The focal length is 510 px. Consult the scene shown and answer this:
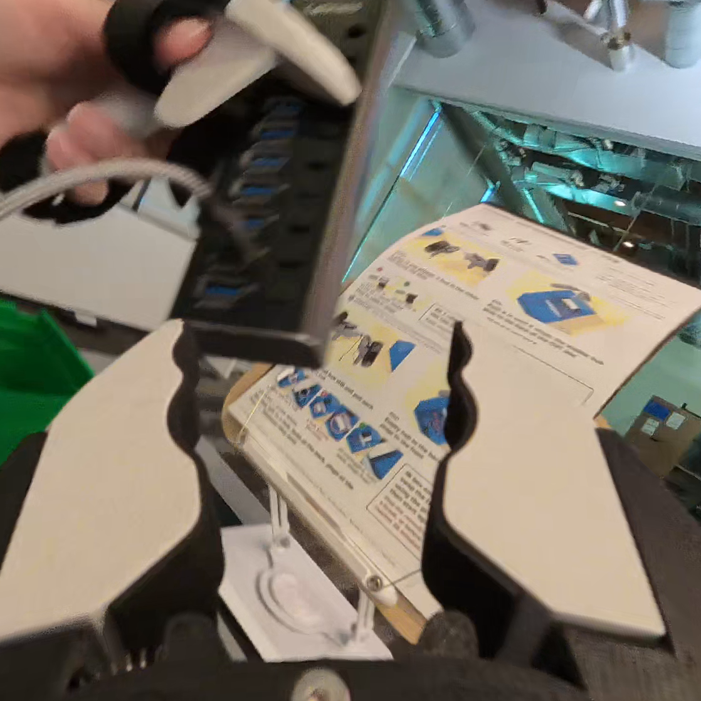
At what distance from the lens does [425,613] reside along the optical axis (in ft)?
1.252

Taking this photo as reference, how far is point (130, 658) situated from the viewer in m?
0.065

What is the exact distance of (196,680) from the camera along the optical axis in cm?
5.1

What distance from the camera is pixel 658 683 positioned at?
0.057 metres

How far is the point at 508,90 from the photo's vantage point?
306.2 centimetres

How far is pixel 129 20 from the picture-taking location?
6.82 inches

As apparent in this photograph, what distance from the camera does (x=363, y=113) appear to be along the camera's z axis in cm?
18.2

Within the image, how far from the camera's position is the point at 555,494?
0.079 meters

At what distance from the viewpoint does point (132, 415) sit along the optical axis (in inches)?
3.59
